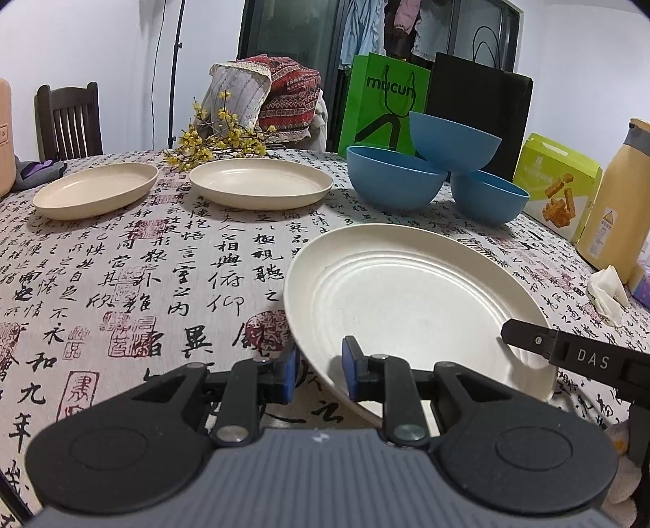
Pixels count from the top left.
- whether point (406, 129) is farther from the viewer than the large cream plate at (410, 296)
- Yes
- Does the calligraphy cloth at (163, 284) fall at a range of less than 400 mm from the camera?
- Yes
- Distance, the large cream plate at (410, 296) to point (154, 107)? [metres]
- From the large cream plate at (410, 296) to point (154, 107) it is 1.990 m.
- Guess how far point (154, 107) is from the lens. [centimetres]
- The camera sees point (154, 107) at a depth of 149.3 cm.
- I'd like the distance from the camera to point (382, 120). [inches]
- The range from the camera to point (382, 120) is 25.5 in.
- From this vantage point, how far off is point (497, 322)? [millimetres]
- From where the picture was taken, point (497, 322) is about 214 mm away.
